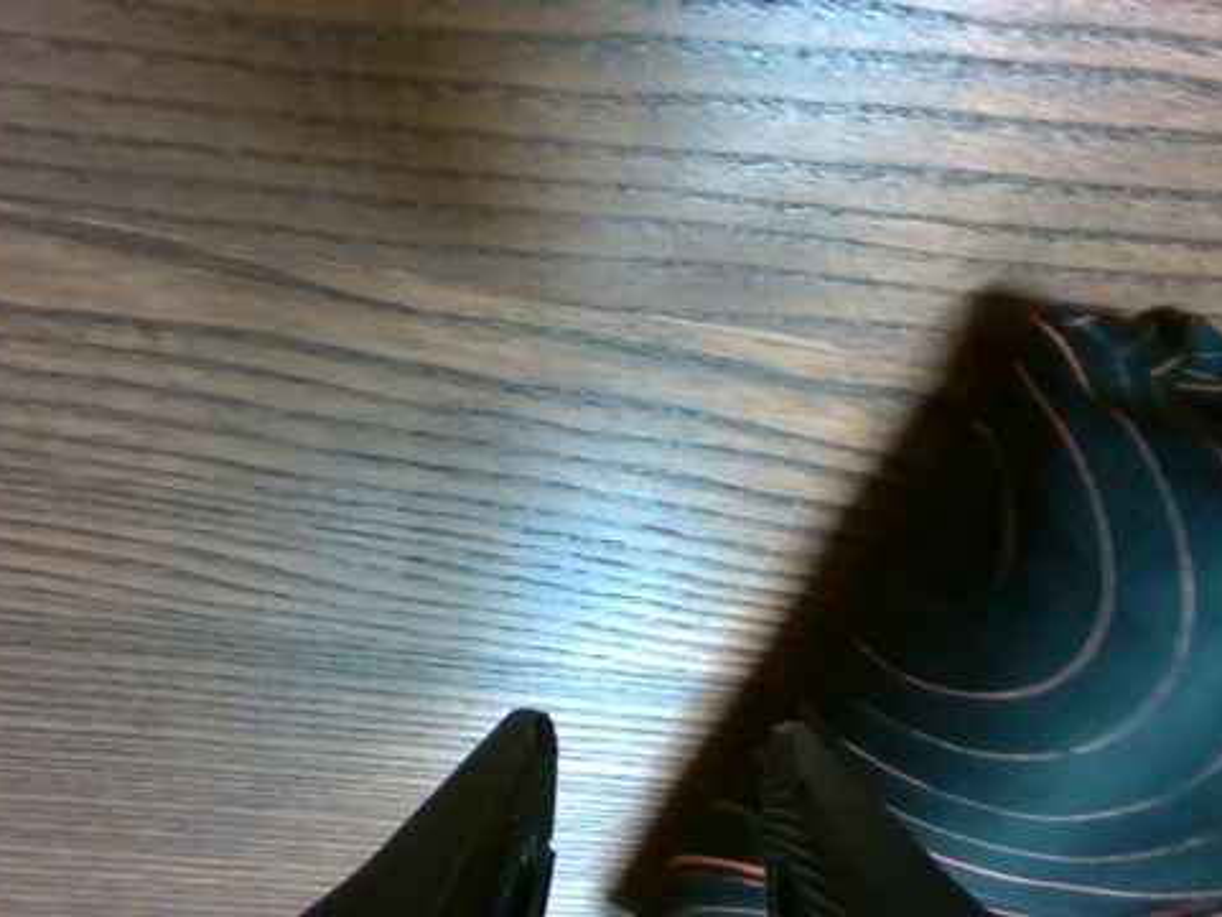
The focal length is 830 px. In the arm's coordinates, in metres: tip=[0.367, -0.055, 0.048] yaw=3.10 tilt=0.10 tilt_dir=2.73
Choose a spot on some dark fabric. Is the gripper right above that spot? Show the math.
Dark fabric: at (1139, 691)
Where the gripper would land: (630, 501)
Offset right in the image ≈ 0.089 m
Offset up in the image ≈ -0.031 m
Image right, in the arm's axes = (cos(yaw), sin(yaw)) = (cos(3.10), sin(3.10)) = (-0.999, 0.042)
Image up, in the arm's axes = (-sin(yaw), cos(yaw)) = (-0.042, -0.999)
Move = offset right × image right + offset up × image up = 0.089 × (-0.999, 0.042) + (-0.031) × (-0.042, -0.999) = (-0.088, 0.035) m
Goal = tip + move = (0.367, -0.055) + (-0.088, 0.035) = (0.279, -0.020) m
Length of the move = √((-0.088)² + 0.035²) = 0.095 m
Lined up (within 0.02 m)? 0.095 ≥ 0.02, so no
